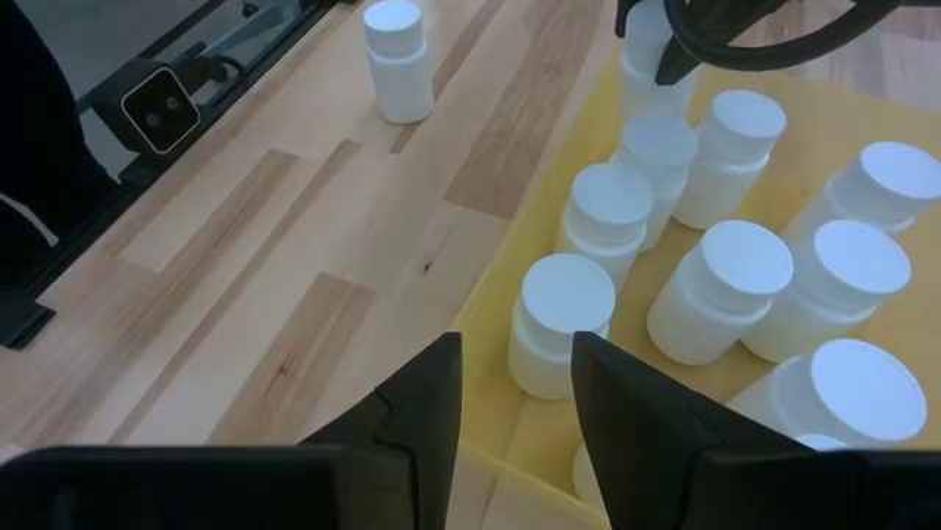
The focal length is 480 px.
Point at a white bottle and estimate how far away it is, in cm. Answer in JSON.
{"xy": [743, 125], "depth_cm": 23.0}
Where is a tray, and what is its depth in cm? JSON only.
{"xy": [521, 436], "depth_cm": 22.1}
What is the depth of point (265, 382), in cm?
23.9
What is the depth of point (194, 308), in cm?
26.2
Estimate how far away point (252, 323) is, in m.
0.26
